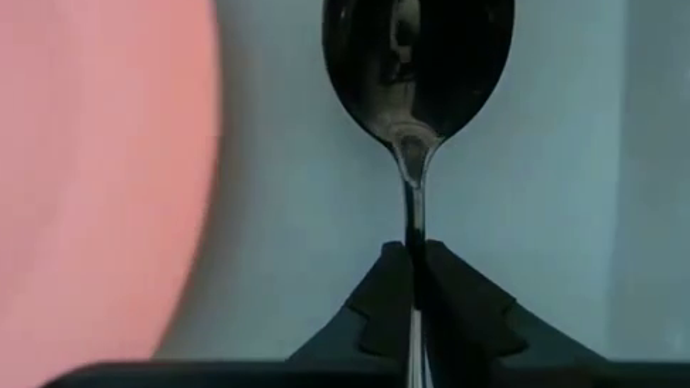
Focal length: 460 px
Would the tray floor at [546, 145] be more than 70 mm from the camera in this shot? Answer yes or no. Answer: Yes.
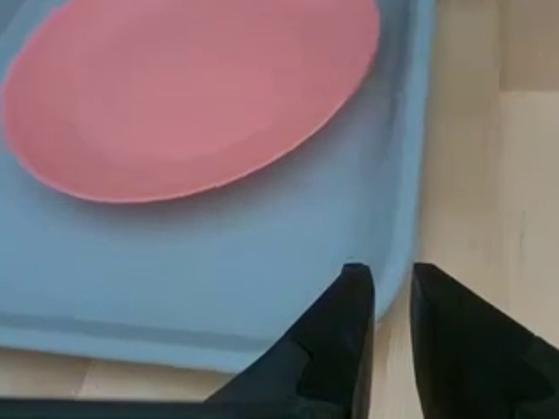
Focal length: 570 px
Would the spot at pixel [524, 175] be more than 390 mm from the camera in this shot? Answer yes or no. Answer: No.
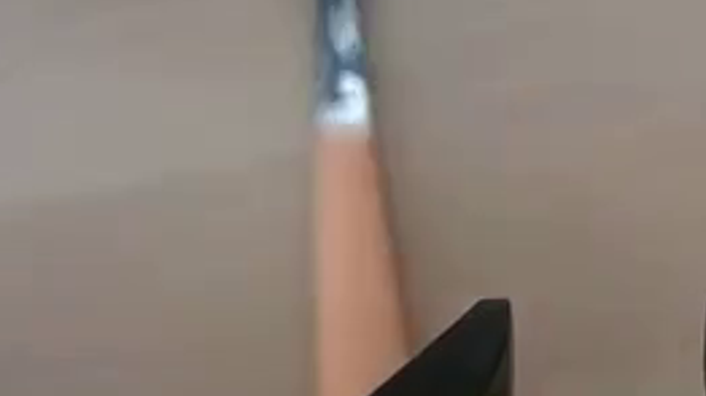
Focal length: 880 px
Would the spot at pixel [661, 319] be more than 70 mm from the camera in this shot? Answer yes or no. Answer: Yes.
